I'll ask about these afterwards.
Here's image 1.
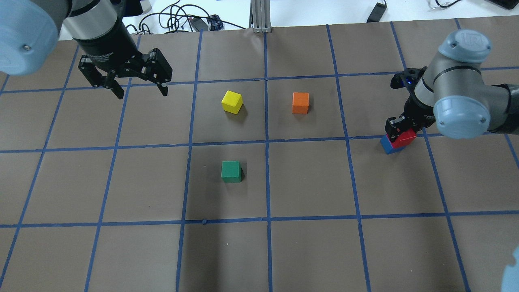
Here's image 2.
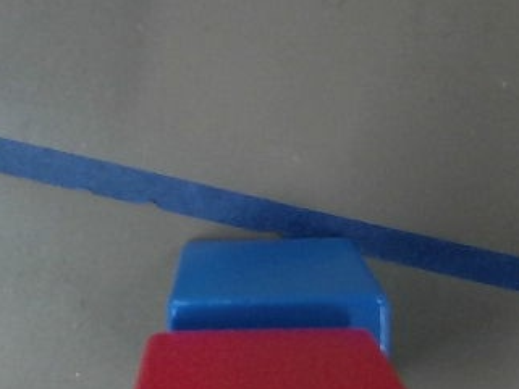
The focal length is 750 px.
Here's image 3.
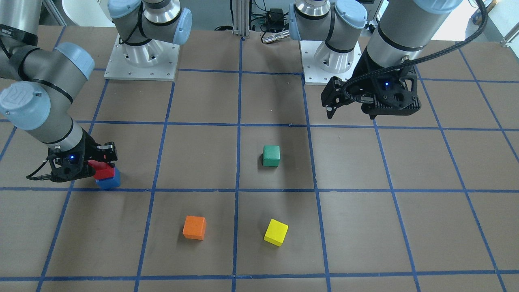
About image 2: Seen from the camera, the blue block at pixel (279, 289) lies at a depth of 0.171m.
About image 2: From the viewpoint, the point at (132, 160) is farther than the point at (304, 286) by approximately 0.033m.
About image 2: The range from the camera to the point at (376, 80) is 0.205m.
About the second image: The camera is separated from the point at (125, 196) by 0.209m.
